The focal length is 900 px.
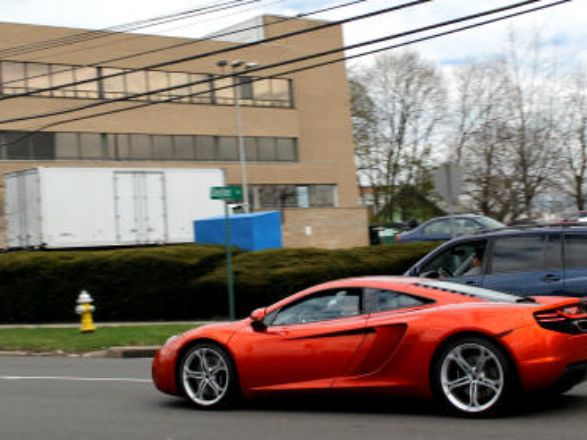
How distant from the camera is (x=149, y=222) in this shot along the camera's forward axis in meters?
33.1

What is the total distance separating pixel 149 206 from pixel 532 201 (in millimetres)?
15871

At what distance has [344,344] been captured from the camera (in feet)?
27.7

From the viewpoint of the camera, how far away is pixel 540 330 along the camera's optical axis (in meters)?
7.72

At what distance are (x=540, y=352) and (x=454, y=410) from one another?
93 cm

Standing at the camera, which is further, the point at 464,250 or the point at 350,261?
the point at 350,261

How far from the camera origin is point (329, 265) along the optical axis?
20.6 m

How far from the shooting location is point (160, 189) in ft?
110

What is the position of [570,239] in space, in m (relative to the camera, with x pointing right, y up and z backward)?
(3.34, -0.24, -10.92)

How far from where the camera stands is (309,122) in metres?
63.2

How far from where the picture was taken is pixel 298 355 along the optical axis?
8680 mm

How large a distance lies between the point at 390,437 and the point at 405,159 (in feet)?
190

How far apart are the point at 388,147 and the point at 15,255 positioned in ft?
141

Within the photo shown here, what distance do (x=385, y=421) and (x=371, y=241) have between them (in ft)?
149

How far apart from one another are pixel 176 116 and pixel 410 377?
4900 centimetres

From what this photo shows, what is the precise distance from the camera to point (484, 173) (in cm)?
3924

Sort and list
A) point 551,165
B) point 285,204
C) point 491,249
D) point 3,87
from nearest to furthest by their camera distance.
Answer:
point 491,249 → point 551,165 → point 3,87 → point 285,204

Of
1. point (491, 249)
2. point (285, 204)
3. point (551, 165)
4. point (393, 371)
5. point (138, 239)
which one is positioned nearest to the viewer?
point (393, 371)

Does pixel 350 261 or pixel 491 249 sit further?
pixel 350 261

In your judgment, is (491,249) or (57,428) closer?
(57,428)

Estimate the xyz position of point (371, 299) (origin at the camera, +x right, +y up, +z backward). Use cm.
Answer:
(73, -75, -856)

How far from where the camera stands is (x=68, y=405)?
10098mm

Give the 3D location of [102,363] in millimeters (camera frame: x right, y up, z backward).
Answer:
(-3267, -2440, -15522)
